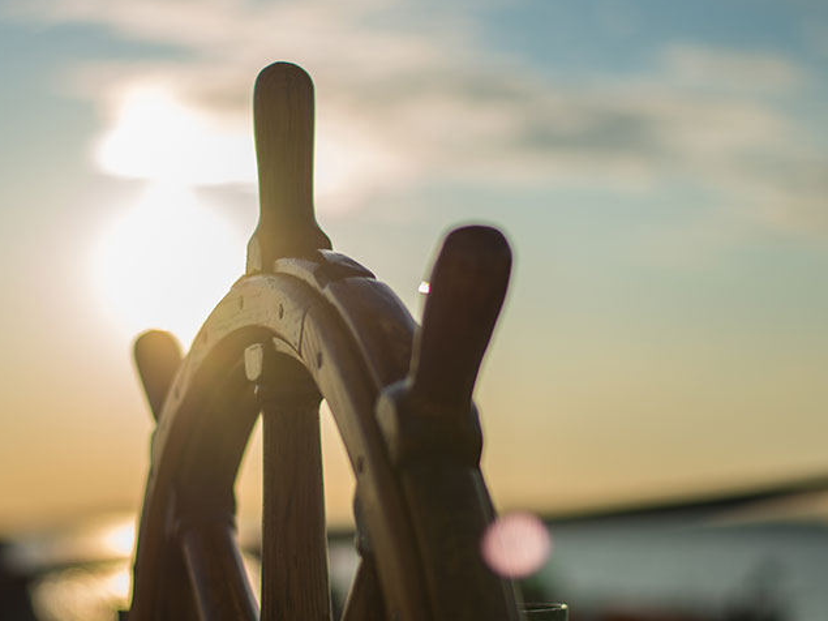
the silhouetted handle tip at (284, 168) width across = 4 centimeters
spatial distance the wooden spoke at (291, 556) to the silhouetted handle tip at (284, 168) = 31 centimeters
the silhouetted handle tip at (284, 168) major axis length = 15 centimeters
